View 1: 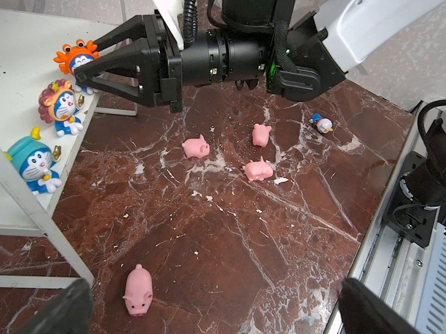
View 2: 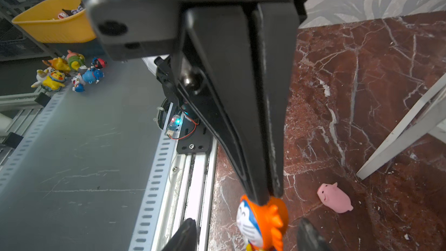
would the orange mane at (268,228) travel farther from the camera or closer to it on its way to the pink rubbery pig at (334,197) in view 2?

Farther.

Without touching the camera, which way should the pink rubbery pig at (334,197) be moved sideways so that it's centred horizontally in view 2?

Left.

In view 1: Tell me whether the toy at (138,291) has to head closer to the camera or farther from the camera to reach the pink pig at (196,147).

Farther.

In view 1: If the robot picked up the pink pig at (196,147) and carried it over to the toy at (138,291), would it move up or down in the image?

Down.

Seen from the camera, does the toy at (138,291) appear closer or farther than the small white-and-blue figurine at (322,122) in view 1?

Closer.

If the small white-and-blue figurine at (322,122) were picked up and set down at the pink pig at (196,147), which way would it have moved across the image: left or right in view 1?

Left.

